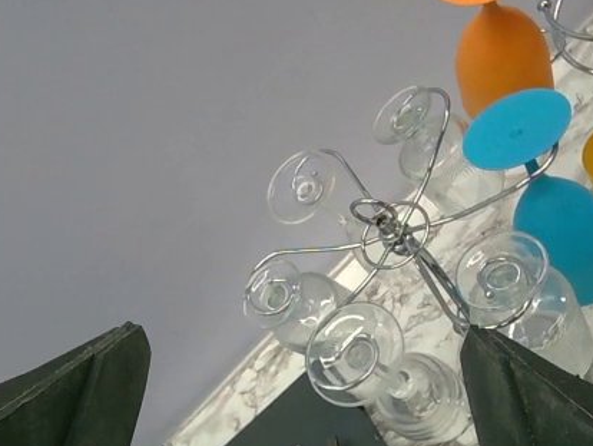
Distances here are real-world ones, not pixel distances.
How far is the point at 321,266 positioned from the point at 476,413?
2.479ft

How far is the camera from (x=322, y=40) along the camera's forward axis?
711 mm

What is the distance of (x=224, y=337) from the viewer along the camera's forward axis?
2.888 ft

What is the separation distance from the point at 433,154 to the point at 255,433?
1.586ft

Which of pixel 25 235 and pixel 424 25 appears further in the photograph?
pixel 424 25

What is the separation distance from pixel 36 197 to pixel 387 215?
1.439 ft

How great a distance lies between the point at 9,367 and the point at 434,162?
0.620 m

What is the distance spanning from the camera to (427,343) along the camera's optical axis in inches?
28.28

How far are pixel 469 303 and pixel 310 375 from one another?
0.114m

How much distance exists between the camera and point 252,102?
0.712m

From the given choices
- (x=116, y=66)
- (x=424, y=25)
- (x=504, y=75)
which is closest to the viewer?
(x=504, y=75)

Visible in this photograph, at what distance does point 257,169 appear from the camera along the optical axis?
76.2 cm

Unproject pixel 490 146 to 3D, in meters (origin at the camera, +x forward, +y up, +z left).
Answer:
(0.387, 0.053, -0.135)

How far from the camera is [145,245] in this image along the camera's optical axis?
74.4 cm

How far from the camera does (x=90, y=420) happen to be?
0.112m

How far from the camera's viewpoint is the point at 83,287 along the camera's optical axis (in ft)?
2.411

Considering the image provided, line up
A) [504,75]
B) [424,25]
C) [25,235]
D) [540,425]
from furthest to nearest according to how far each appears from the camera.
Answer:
[424,25] → [25,235] → [504,75] → [540,425]

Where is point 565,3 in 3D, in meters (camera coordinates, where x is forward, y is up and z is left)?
(0.850, 0.332, -0.408)

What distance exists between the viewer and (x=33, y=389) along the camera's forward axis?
9.7cm

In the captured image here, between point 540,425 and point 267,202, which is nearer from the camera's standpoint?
point 540,425

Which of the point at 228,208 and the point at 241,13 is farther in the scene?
the point at 228,208

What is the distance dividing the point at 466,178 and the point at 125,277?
0.481 m

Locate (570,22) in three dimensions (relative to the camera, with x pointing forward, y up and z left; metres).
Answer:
(0.861, 0.309, -0.423)
